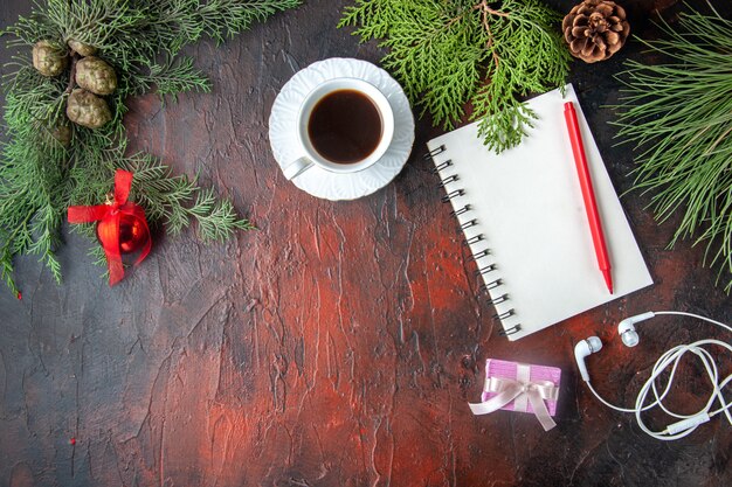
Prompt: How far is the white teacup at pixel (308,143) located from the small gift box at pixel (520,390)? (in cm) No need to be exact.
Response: 29 cm.

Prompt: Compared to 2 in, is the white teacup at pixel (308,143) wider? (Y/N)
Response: Y.

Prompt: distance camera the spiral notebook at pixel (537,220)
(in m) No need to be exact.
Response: 0.81 m.

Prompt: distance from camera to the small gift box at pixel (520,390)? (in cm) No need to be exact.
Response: 79 cm.

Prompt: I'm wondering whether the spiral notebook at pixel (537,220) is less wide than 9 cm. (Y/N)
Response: N.

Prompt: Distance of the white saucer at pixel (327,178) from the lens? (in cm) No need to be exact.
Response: 79 cm.

